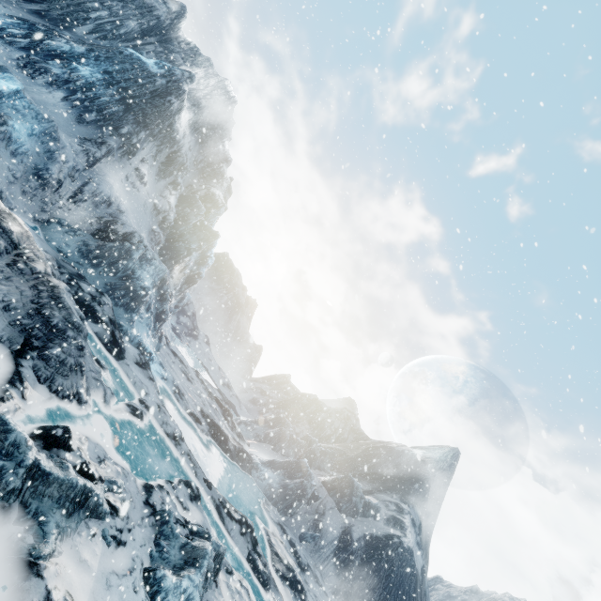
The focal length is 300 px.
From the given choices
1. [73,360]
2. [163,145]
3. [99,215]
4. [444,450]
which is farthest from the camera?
[444,450]

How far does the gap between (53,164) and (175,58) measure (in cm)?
3040

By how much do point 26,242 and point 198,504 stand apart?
14.3 metres

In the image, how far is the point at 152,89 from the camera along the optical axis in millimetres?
30766

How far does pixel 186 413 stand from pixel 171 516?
15.4m

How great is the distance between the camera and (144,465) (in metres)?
13.4

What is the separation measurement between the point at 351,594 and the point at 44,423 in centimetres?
3881

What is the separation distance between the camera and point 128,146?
100.0 feet

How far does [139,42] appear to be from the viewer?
121 ft

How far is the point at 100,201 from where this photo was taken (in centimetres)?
2508

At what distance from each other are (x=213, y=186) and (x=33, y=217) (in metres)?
32.2

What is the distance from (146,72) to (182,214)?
15.8m

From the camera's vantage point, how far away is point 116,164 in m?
30.0

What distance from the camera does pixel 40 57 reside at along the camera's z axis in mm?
24625

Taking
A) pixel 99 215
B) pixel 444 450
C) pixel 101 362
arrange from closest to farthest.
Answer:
pixel 101 362, pixel 99 215, pixel 444 450

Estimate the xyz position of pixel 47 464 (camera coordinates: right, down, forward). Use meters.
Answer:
(-6.17, 4.00, 7.33)

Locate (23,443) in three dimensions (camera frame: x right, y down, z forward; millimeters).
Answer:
(-6431, 3330, 6988)

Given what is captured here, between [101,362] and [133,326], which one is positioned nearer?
[101,362]

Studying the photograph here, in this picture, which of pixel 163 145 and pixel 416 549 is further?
pixel 416 549

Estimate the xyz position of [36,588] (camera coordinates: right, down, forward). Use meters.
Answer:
(-4.97, 5.41, 5.65)

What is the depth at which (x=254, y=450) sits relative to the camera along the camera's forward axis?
44.8m

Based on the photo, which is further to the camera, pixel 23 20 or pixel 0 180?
pixel 23 20

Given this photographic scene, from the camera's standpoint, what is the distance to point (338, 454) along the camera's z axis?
59.9m
